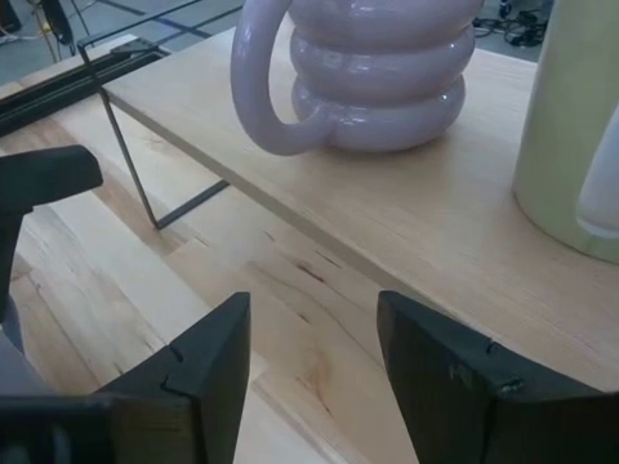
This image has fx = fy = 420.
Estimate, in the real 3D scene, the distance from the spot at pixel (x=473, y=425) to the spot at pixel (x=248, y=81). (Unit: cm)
12.9 cm.
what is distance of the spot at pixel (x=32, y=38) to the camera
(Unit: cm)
297.3 cm.
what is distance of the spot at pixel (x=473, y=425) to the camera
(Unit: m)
0.066 m.
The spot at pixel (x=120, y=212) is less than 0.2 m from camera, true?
Nope.
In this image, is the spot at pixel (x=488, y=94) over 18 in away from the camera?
Nope.
